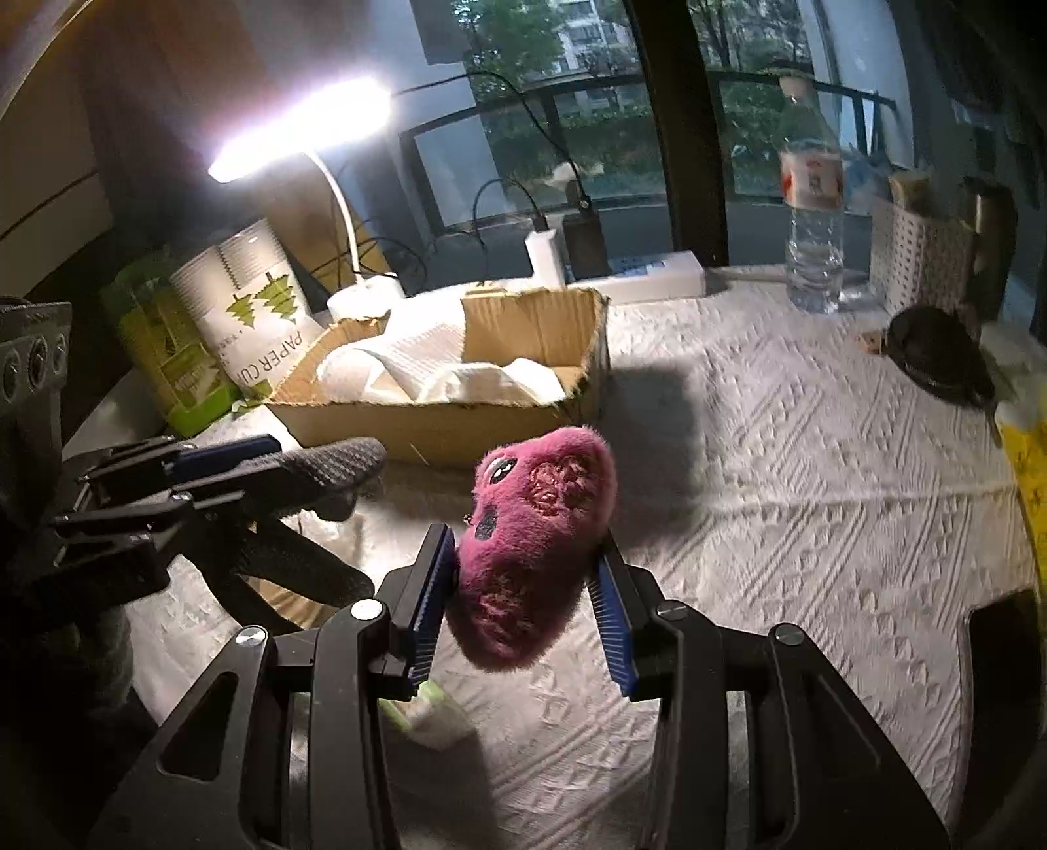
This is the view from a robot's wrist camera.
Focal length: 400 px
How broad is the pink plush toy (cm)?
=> Approximately 3.8 cm.
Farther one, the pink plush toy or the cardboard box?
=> The cardboard box sits farther back.
